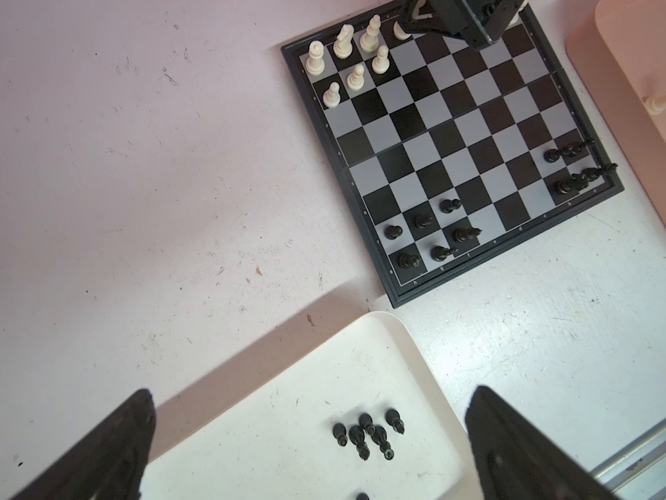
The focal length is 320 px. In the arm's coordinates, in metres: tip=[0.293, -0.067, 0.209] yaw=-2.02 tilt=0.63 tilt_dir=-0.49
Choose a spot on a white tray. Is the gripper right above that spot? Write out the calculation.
White tray: at (264, 463)
Going straight down, the gripper lands at: (298, 326)
Error right in the image ≈ -0.029 m
Error up in the image ≈ -0.107 m
Image right, in the arm's axes = (cos(yaw), sin(yaw)) = (cos(-2.02), sin(-2.02)) = (-0.434, -0.901)
Image up, in the arm's axes = (-sin(yaw), cos(yaw)) = (0.901, -0.434)
Move = error right × image right + error up × image up = -0.029 × (-0.434, -0.901) + (-0.107) × (0.901, -0.434) = (-0.084, 0.073) m
Target = tip + move = (0.293, -0.067) + (-0.084, 0.073) = (0.209, 0.006) m
Distance to move = √((-0.084)² + 0.073²) = 0.111 m
Lined up (within 0.02 m)? 0.111 ≥ 0.02, so no
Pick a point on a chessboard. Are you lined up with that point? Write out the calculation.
Chessboard: at (449, 129)
Going straight down, the gripper lands at: (298, 326)
Error right in the image ≈ 0.142 m
Error up in the image ≈ 0.171 m
Image right, in the arm's axes = (cos(yaw), sin(yaw)) = (cos(-2.02), sin(-2.02)) = (-0.434, -0.901)
Image up, in the arm's axes = (-sin(yaw), cos(yaw)) = (0.901, -0.434)
Move = error right × image right + error up × image up = 0.142 × (-0.434, -0.901) + 0.171 × (0.901, -0.434) = (0.092, -0.202) m
Target = tip + move = (0.293, -0.067) + (0.092, -0.202) = (0.385, -0.269) m
Distance to move = √(0.092² + (-0.202)²) = 0.222 m
Lined up (within 0.02 m)? 0.222 ≥ 0.02, so no
